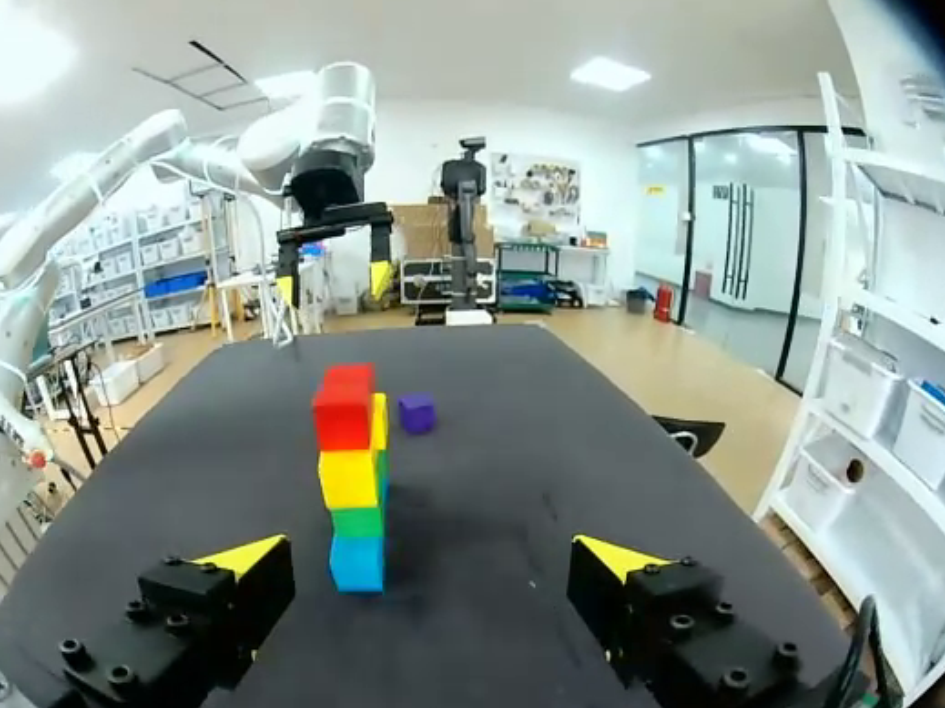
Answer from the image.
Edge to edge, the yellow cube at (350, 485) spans 3.2 cm.
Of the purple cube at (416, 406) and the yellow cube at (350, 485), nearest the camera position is the yellow cube.
